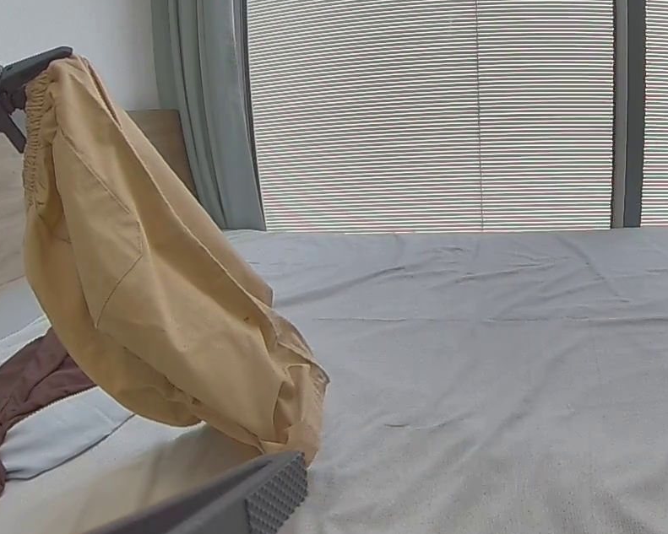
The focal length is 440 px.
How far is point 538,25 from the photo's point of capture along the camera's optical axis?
124.3 cm

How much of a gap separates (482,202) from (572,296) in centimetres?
74.9

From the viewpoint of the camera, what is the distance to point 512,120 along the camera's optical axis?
137.4 cm

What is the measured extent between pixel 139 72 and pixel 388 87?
0.929 m

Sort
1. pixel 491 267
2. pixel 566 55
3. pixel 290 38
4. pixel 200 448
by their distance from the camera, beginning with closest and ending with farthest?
pixel 200 448 → pixel 491 267 → pixel 566 55 → pixel 290 38

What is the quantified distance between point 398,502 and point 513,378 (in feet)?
0.870

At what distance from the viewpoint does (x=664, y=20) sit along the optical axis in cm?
99.3

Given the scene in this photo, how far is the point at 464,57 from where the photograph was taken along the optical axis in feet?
4.508

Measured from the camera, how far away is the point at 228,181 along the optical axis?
168.4 cm

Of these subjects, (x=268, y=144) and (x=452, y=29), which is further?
(x=268, y=144)

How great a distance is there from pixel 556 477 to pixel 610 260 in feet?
2.493

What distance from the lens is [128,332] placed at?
1.214ft

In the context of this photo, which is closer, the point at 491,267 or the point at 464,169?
the point at 491,267

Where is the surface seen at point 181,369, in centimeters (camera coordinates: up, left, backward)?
(-8.4, 13.1, -38.0)

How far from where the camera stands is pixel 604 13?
1.140 m

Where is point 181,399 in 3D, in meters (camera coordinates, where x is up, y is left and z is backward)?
(-0.118, 0.142, -0.409)

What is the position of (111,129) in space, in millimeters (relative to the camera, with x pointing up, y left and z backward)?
(113, 202, -383)

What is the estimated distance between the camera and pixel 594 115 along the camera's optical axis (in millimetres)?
1258

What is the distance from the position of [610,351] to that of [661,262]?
490 mm

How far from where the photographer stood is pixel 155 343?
373 millimetres

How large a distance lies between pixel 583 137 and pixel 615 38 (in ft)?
1.214

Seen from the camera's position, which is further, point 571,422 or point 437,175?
point 437,175

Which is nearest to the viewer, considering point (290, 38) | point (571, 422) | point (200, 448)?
point (571, 422)
